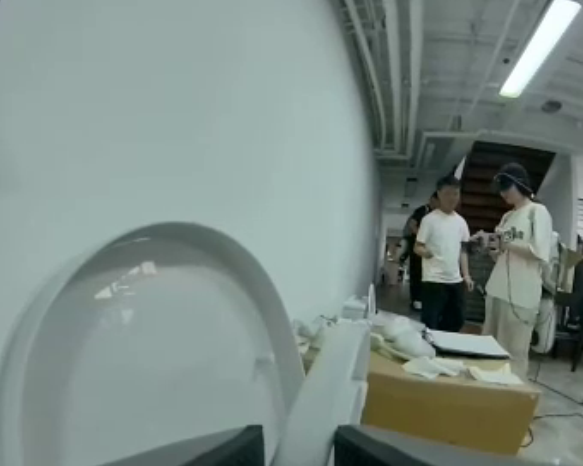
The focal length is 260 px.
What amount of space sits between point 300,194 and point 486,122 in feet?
10.92

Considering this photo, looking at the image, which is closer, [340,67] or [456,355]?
[456,355]

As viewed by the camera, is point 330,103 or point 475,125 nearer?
point 330,103

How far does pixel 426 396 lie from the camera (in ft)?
1.77

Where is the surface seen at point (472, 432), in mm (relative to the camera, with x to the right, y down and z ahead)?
(502, 509, 469)

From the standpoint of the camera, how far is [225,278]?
0.29 metres

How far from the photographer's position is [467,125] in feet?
9.84

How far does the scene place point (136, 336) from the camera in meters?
0.17

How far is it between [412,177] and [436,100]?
1.85 m

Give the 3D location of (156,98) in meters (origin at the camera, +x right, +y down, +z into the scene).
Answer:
(-0.208, -0.221, 0.384)

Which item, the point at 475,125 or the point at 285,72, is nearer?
the point at 285,72

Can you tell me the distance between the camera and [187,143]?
0.45 m

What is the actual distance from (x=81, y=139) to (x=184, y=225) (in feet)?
0.69

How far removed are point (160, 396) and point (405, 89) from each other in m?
2.87

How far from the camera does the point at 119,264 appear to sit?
0.551 feet

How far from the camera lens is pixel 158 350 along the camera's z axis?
0.18m

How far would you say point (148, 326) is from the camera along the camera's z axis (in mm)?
184

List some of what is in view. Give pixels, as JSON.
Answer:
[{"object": "toilet seat", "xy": [319, 410]}]
